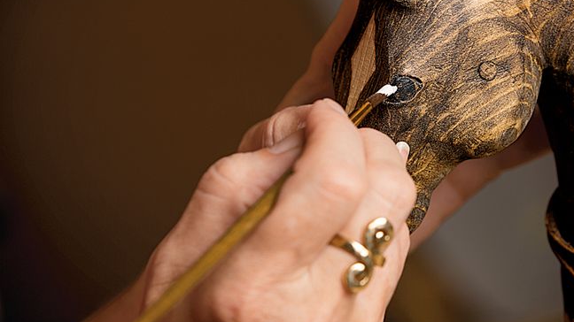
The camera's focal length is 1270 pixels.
Q: Estimate how far from the lens the gold ring at 365,252 is. Give it in cm. Answer in a sentence.
A: The range from the camera to the gold ring at 365,252 is 42.6 centimeters.
Q: Is the paintbrush at 223,244 less than 80 centimeters from the camera?
A: Yes
Q: Tell me the distance from the viewpoint to the carved horse head at 438,41. Give it in cm. Answer in a sentence.
A: The z-distance from the camera to the carved horse head at 438,41 is 48.6 centimeters.
Q: I want to know how far the spot at 432,34 is from the camera. Give it in cm. Answer in a sentence.
A: The depth of the spot at 432,34 is 48.6 centimeters.
Q: In three-dimensional space, how far apart are the gold ring at 365,252 and the paintbrush at 223,244? Give it in cm. Answer in a sentence.
A: The distance of the gold ring at 365,252 from the paintbrush at 223,244 is about 5.0 centimeters.
Q: Less than 90 centimeters from the camera: is that where the spot at 350,245 is?
A: Yes
Q: Give me the depth of the spot at 352,264. Give it in cm. Answer in a sentence.
A: In this image, the depth of the spot at 352,264 is roughly 42.7 centimeters.
Q: Guess how far the spot at 496,97 is from the lens. Give it in cm. Answer in a sentence.
A: The camera sees the spot at 496,97 at a depth of 48.7 centimeters.
